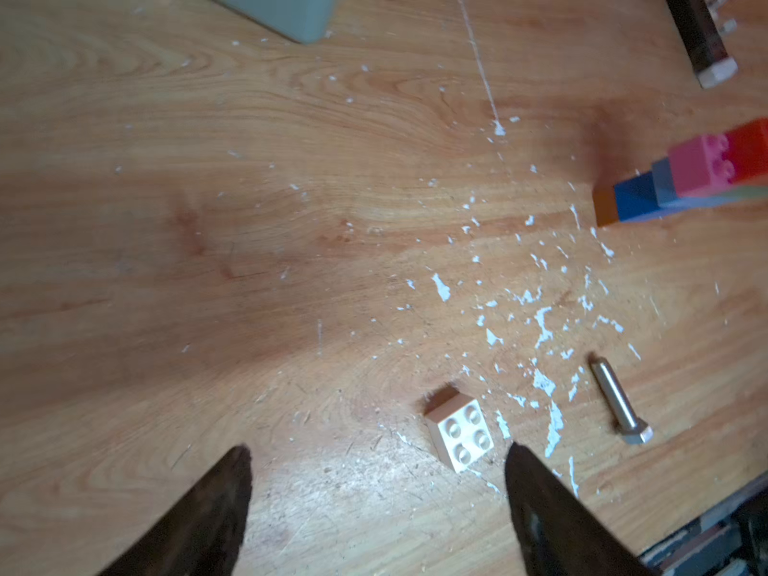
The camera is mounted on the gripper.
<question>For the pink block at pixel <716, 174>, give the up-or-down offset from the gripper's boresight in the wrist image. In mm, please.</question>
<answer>About 52 millimetres up.</answer>
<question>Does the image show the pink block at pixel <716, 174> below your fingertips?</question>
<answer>No.</answer>
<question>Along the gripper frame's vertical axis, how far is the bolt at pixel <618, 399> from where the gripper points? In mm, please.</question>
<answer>For the arm to point straight at the bolt at pixel <618, 399>, its up/down shift in the gripper frame is 111 millimetres down.</answer>
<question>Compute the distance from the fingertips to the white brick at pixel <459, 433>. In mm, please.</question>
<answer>Around 125 millimetres to the white brick at pixel <459, 433>.</answer>
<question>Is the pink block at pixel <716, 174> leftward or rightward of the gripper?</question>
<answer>From what I can see, right.</answer>
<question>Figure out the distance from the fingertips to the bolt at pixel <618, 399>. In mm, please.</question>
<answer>Close to 260 millimetres.</answer>
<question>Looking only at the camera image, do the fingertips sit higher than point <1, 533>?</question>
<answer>Yes.</answer>
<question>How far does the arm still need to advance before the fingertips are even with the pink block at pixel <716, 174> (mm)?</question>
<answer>That'd be 142 millimetres.</answer>
